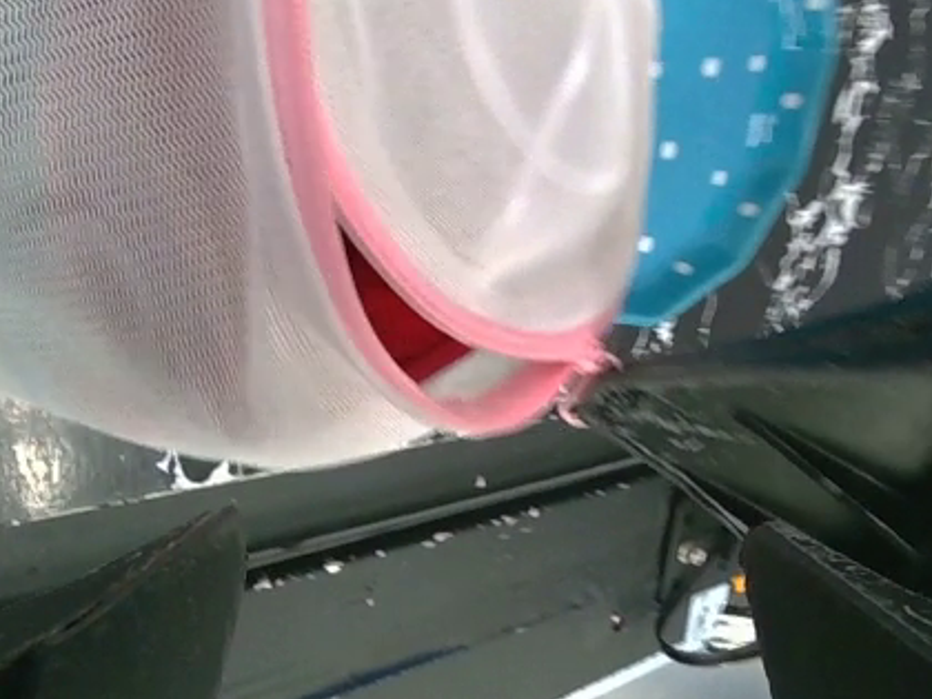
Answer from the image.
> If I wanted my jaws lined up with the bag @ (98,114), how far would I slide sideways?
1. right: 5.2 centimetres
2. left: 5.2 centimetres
2.
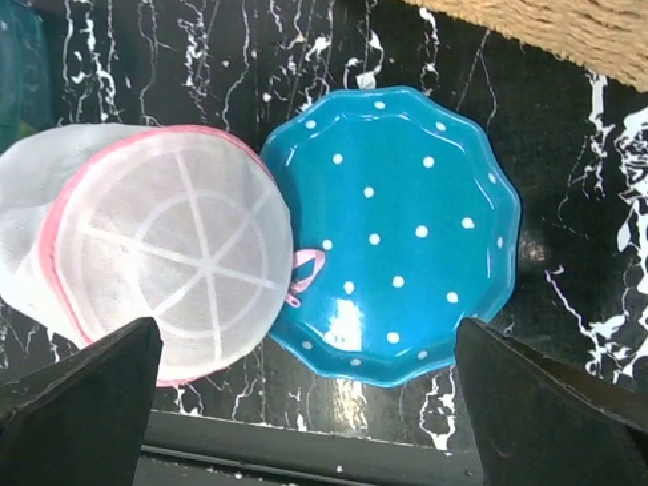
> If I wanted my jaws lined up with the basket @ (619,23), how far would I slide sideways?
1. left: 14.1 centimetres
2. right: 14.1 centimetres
2.
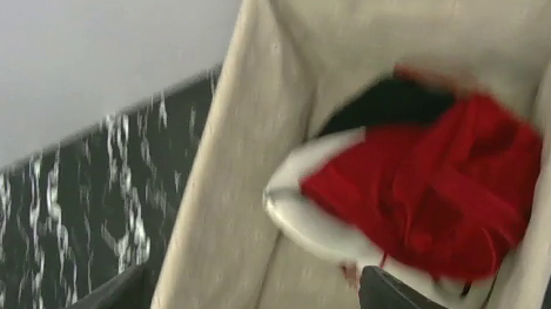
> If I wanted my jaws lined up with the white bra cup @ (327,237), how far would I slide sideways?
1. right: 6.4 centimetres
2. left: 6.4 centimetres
1.
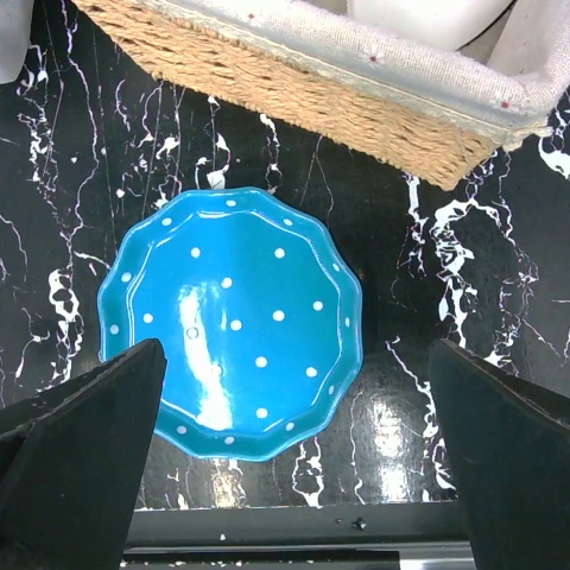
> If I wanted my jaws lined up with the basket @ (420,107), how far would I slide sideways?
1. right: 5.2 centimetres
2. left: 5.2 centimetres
1.
